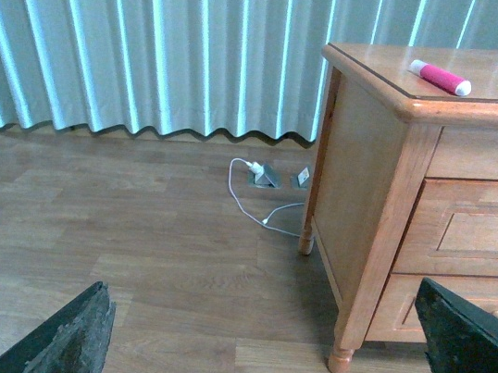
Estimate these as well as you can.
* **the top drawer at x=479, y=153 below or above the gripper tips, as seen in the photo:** above
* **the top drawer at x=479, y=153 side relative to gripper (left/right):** right
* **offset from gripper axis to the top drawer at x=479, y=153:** 28.3 cm right, then 7.3 cm down
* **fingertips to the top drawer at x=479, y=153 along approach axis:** 32.2 cm
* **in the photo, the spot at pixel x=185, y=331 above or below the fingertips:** below
